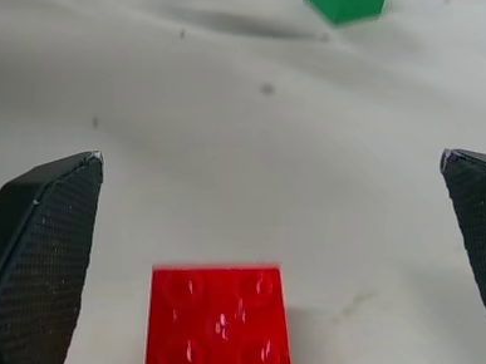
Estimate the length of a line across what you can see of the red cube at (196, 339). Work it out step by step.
Real size ≈ 3.1 cm
Opposite edges: (147, 339), (289, 339)
Size in the image = 289 - 147 = 142 px
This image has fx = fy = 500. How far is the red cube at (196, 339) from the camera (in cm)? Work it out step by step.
Depth = focal length · real size / size in the image = 500 · 3.1 / 142 = 10.9 cm
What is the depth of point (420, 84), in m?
0.221
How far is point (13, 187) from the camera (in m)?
0.076
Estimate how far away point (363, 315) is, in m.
0.145
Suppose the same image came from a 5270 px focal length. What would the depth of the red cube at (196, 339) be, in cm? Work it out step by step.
Depth = focal length · real size / size in the image = 5270 · 3.1 / 142 = 115.0 cm
